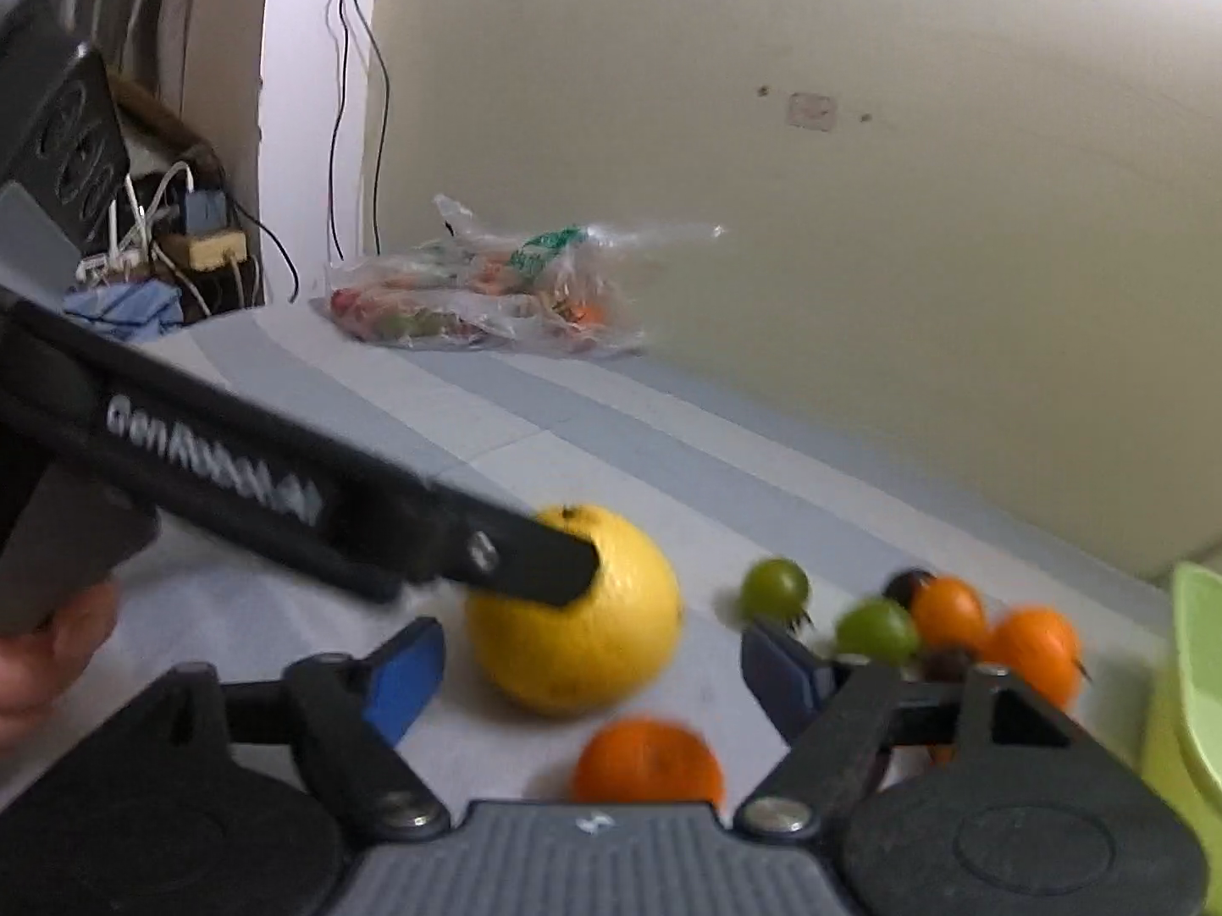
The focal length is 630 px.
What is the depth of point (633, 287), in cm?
48.6
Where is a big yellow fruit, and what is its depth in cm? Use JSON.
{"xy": [583, 655], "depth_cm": 16.1}
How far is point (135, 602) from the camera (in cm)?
19.9
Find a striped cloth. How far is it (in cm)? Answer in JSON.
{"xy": [724, 480], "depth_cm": 32.9}
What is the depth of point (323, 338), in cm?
47.4
